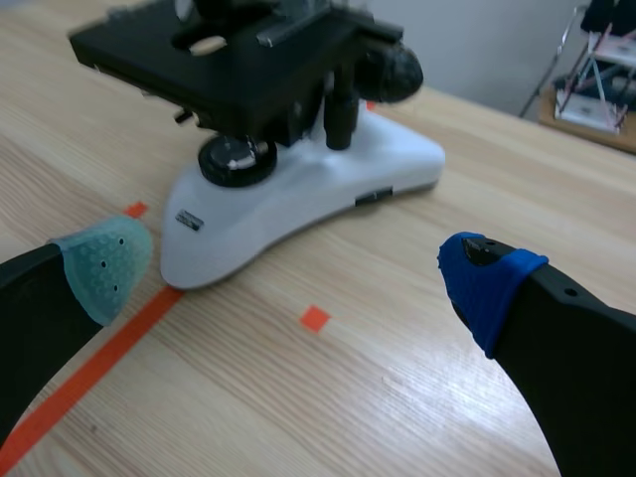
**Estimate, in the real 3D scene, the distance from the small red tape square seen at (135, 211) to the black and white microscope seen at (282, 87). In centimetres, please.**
25.3cm

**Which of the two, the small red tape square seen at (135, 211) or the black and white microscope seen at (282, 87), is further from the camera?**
the small red tape square

